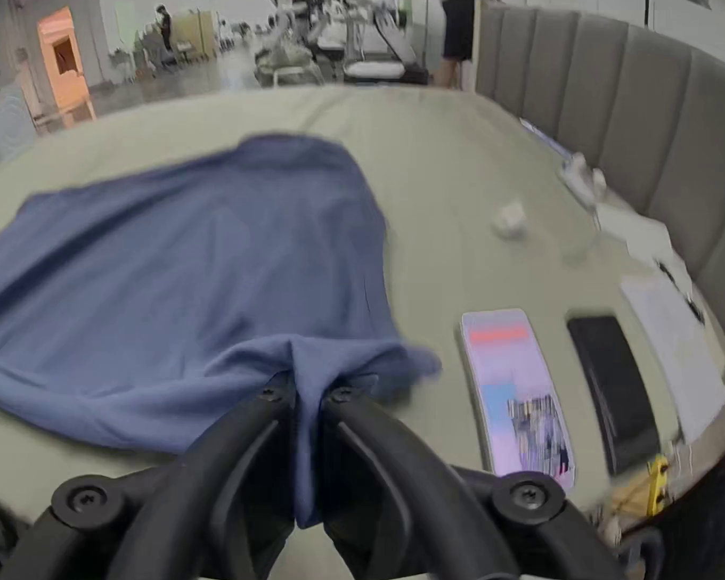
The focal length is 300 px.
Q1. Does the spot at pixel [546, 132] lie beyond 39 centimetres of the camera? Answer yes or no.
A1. yes

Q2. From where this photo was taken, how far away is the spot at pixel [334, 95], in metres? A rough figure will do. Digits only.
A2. 0.76

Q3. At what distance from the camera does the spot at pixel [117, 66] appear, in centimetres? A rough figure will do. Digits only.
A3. 373

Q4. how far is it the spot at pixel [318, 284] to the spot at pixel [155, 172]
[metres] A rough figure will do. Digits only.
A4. 0.36

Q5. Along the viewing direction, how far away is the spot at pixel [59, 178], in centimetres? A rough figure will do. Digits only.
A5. 39

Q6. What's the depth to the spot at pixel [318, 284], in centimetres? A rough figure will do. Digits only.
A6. 26

